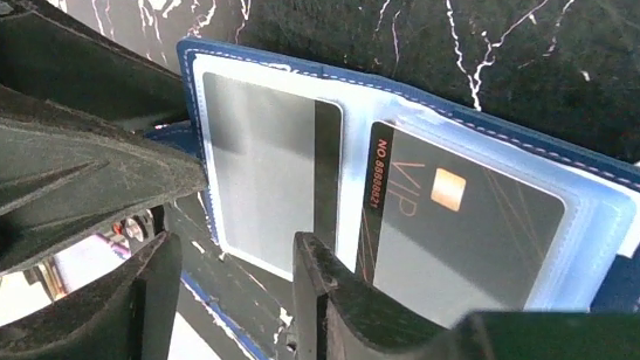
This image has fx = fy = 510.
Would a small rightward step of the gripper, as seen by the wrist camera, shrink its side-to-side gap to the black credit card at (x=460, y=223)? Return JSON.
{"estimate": "yes"}
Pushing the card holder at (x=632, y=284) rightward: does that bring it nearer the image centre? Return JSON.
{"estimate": "no"}
